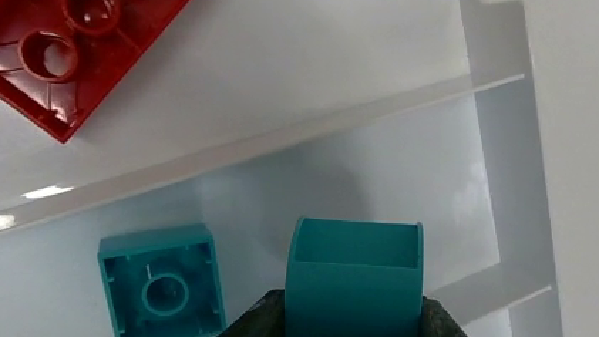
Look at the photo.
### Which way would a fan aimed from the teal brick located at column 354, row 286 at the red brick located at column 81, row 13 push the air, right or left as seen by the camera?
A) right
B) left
B) left

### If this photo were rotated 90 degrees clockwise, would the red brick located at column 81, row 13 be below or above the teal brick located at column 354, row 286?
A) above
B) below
A) above

